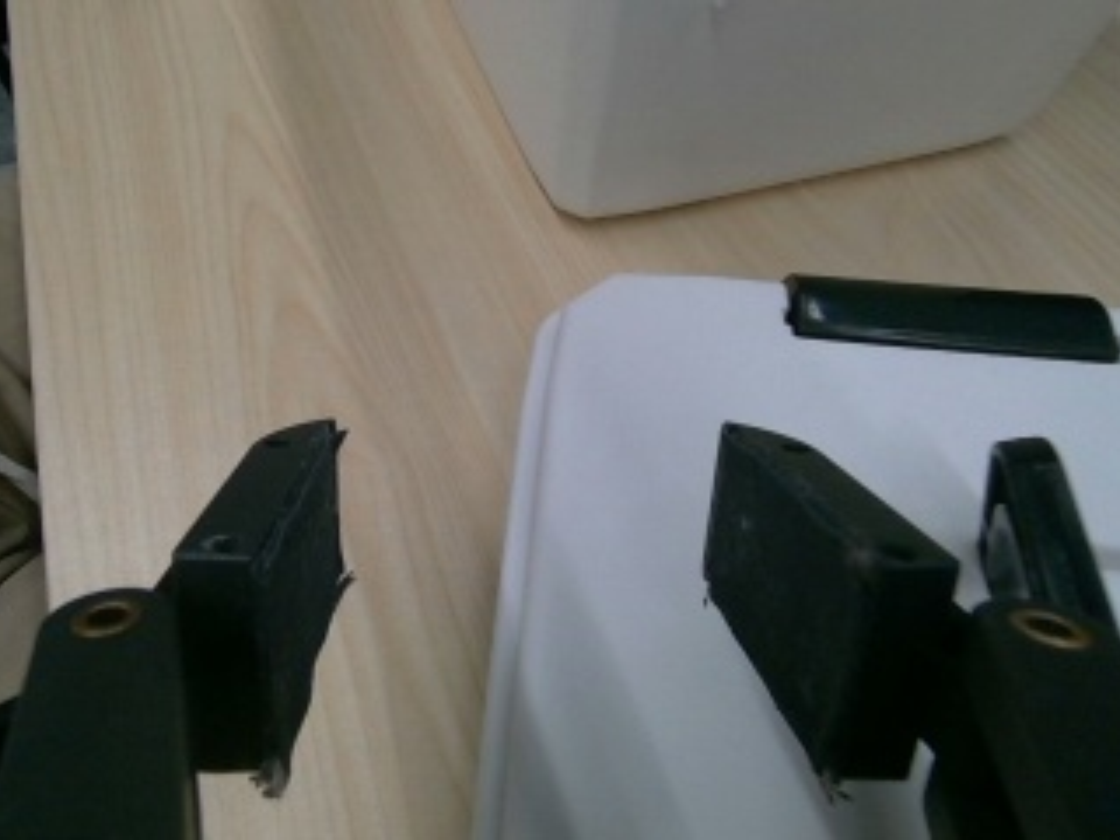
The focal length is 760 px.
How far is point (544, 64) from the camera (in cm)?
19.8
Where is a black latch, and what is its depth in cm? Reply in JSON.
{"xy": [953, 313], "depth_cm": 17.0}
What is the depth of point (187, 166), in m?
0.245
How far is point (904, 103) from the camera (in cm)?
20.9
